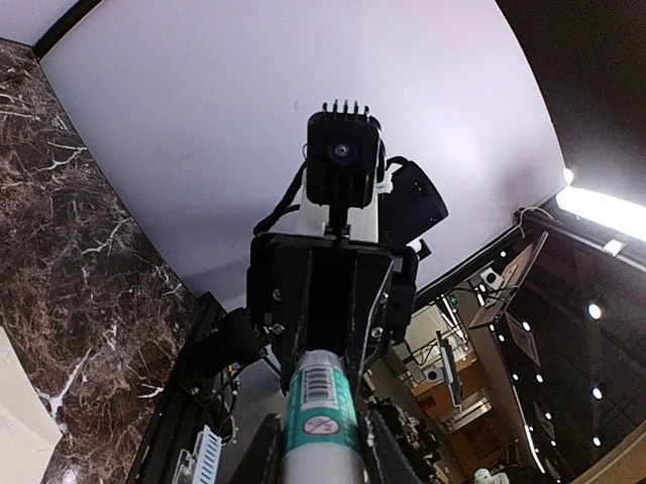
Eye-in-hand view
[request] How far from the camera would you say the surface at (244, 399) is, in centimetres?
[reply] roughly 61.2 centimetres
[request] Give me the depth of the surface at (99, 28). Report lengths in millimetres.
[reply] roughly 573 millimetres
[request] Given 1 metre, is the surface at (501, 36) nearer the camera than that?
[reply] yep
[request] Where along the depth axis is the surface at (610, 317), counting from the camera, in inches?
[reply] roughly 103.4 inches
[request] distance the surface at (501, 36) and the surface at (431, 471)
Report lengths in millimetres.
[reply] roughly 4075 millimetres
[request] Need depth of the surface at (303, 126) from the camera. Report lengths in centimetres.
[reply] roughly 67.3 centimetres
